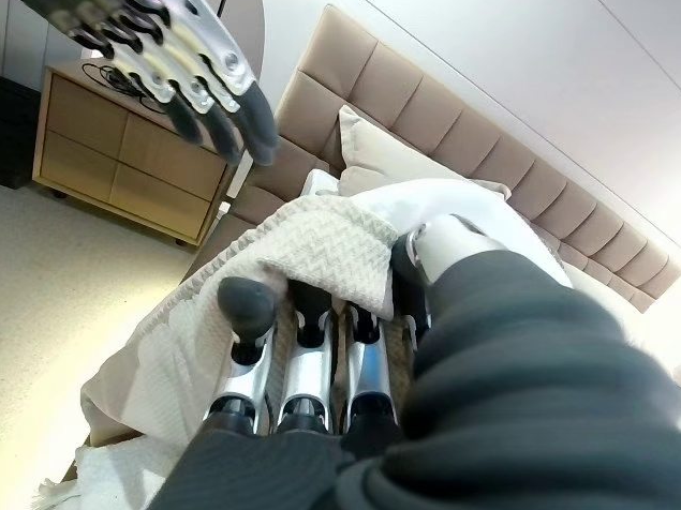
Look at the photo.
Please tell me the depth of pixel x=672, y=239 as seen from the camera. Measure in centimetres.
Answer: ~157.4 cm.
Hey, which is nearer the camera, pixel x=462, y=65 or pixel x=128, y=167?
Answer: Pixel x=128, y=167.
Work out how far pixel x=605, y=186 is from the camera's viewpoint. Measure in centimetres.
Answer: ~142.9 cm.
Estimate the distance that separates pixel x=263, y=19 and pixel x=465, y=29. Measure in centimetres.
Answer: ~68.6 cm.
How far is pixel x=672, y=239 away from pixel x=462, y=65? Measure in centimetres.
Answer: ~136.7 cm.
